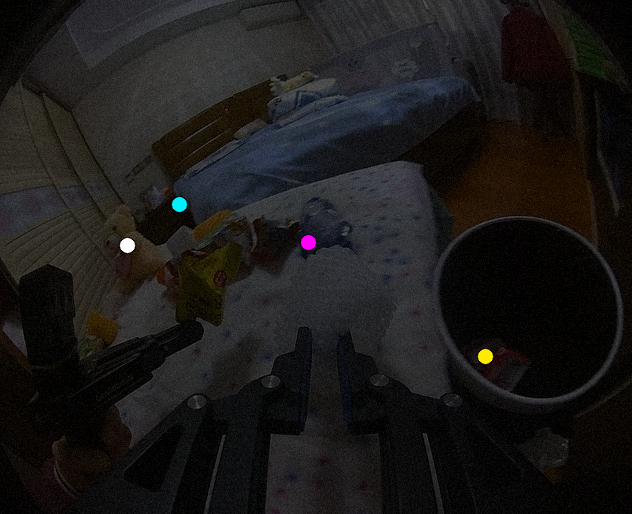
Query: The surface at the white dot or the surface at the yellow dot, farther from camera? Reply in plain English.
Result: The farther one is the surface at the white dot.
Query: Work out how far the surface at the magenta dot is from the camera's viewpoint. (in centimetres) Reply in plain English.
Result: 22.5 centimetres, roughly.
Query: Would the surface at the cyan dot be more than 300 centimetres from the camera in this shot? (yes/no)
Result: no
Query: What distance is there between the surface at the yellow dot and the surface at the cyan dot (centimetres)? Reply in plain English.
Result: Close to 241.3 centimetres.
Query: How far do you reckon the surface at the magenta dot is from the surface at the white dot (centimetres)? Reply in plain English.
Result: Roughly 52.1 centimetres.
